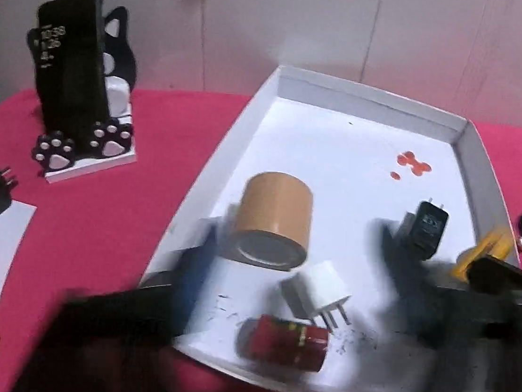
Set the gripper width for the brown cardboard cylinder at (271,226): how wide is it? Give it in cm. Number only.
4.6
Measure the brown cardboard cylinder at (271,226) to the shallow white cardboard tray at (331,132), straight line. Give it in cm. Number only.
17.4
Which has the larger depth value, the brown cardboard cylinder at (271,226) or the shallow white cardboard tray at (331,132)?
shallow white cardboard tray
